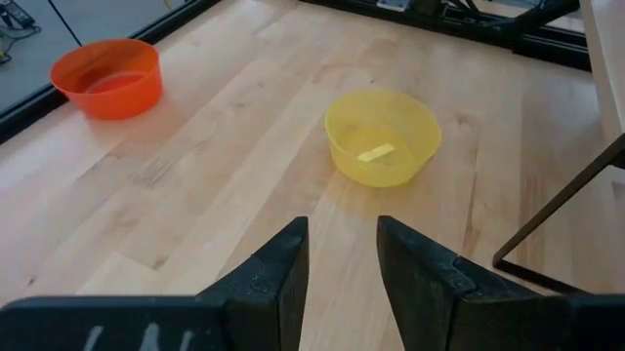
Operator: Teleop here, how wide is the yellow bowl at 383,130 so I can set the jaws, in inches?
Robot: About 4.5 in.
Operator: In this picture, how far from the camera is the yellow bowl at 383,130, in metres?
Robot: About 0.374 m.
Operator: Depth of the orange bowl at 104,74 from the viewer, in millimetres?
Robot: About 413 mm.
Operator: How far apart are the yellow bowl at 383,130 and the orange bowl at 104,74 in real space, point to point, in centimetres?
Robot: About 36.9 cm.
